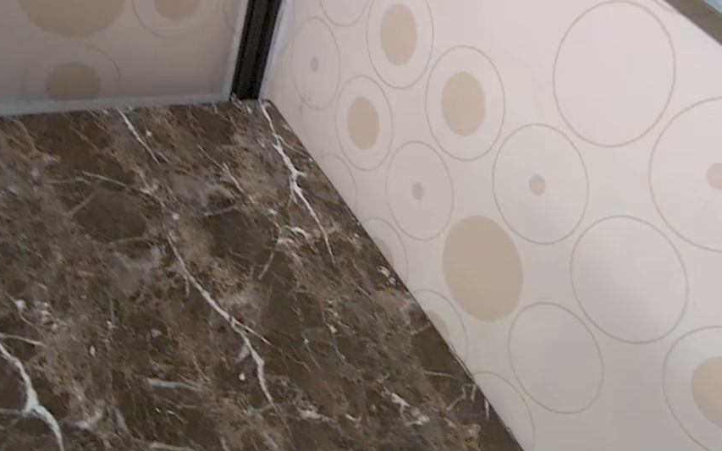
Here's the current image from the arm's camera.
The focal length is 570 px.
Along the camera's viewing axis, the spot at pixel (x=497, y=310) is 575 millimetres out.
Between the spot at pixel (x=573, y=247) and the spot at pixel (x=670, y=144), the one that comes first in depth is the spot at pixel (x=670, y=144).
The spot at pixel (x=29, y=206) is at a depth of 572 millimetres.
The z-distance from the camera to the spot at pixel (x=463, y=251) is 598 millimetres.
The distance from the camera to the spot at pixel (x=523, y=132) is 512 millimetres.
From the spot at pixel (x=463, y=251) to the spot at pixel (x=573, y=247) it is 134 millimetres.
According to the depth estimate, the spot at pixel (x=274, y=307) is 583 millimetres from the camera.
